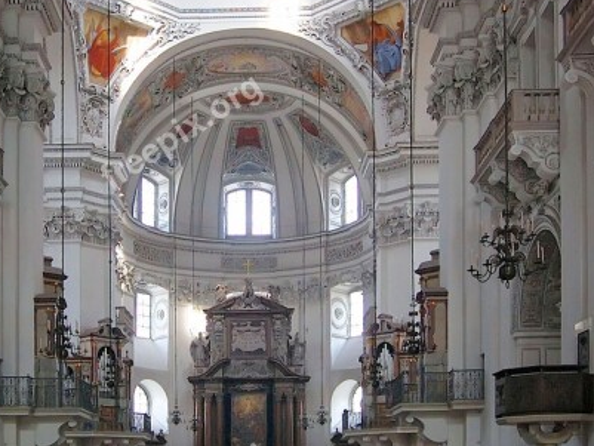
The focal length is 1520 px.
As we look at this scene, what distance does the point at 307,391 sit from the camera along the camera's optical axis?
48.4 metres

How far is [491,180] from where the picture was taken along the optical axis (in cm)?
2187

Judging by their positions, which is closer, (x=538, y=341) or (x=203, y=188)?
(x=538, y=341)

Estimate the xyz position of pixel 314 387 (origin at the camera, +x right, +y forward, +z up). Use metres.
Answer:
(0.56, 48.44, -5.20)

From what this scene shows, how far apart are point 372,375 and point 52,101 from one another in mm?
10622

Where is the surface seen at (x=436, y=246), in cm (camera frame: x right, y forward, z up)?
(372, 4106, -63)

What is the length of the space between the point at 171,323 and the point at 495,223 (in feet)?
84.3

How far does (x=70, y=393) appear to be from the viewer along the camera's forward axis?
27.0m

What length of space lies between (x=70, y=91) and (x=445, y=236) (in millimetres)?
15615

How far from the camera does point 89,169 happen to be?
41.0m

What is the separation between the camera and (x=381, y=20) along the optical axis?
1581 inches

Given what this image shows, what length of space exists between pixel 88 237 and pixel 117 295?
4.16 m

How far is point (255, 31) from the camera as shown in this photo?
137 ft

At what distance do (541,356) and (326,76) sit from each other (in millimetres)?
21606

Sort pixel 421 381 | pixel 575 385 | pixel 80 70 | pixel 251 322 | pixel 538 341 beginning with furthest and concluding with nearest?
pixel 251 322 → pixel 80 70 → pixel 421 381 → pixel 538 341 → pixel 575 385

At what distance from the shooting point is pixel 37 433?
25.4 m

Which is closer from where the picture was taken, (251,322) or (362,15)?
(362,15)

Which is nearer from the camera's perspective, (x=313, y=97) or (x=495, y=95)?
(x=495, y=95)

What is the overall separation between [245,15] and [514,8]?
64.5ft

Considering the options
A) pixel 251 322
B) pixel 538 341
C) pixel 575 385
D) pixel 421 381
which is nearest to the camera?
pixel 575 385

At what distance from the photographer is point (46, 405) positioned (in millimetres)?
25625

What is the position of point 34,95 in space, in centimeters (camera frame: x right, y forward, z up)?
(-462, 2659, 224)

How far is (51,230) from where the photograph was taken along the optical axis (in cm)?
4079
